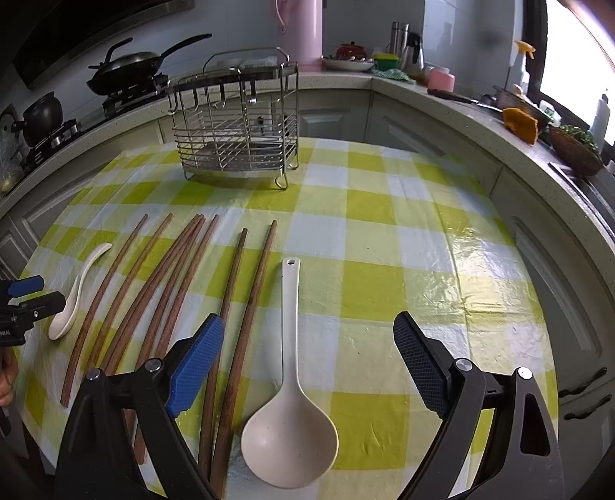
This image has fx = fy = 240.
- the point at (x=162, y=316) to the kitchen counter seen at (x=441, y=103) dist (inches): 21.5
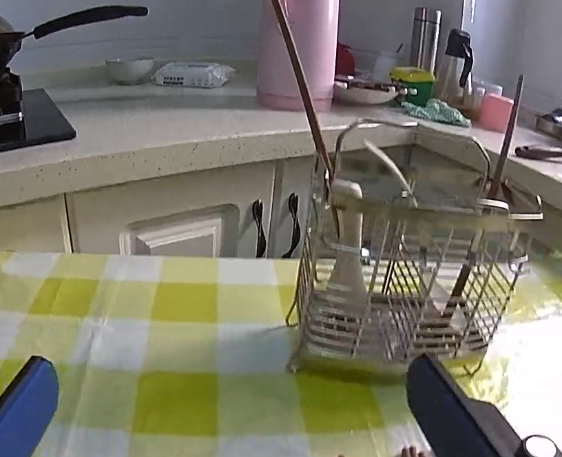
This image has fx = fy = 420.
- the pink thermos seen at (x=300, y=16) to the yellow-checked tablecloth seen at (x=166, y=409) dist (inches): 22.8
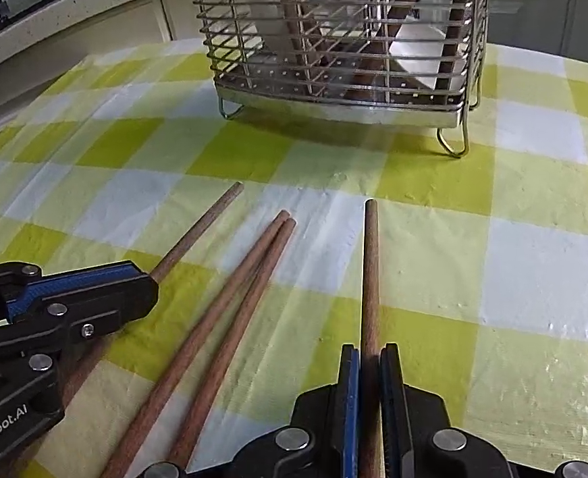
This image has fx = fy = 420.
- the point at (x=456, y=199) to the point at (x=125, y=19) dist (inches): 19.2
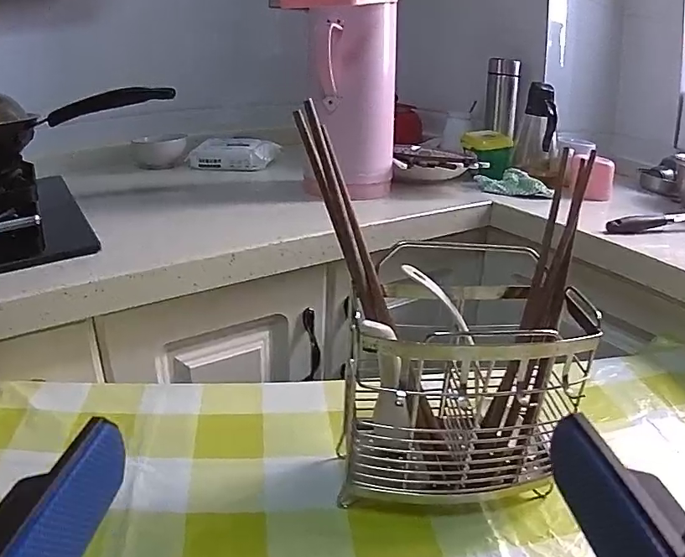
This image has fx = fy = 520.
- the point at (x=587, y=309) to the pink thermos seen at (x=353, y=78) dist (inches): 18.7
